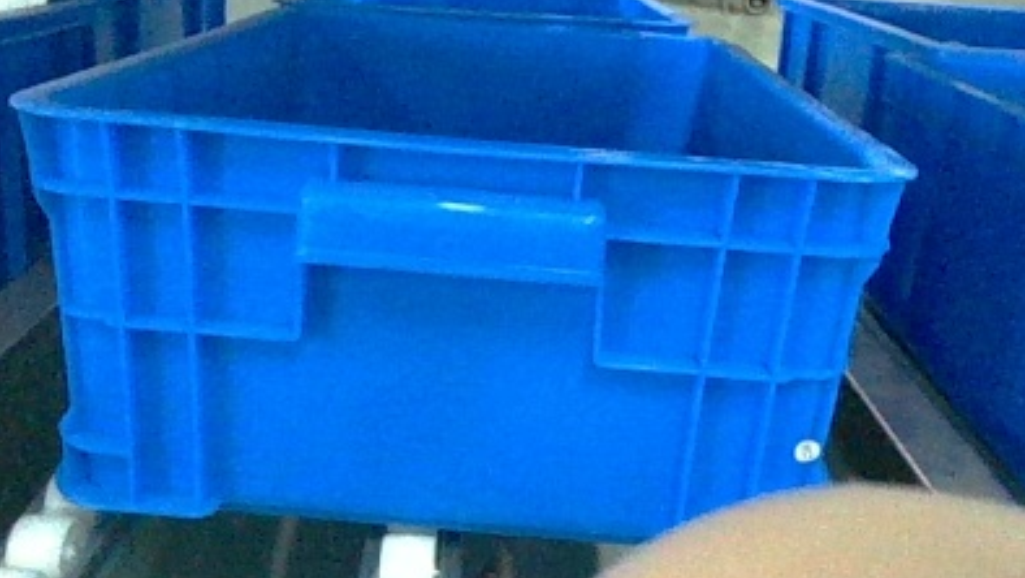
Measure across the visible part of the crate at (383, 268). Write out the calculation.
Actual size ≈ 28.9 cm
Edge pixels: (55, 249), (857, 296)
Size in the image = sqrt((857 - 55)^2 + (296 - 249)^2) = 803 px
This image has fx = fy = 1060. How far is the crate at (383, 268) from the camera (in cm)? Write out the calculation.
Distance = focal length * actual size / size in the image = 1060 * 28.9 / 803 = 38.1 cm
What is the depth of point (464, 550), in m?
0.43
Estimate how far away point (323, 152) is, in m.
0.36
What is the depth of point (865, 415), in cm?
50.8
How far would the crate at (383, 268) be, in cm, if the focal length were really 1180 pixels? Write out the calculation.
Distance = focal length * actual size / size in the image = 1180 * 28.9 / 803 = 42.5 cm
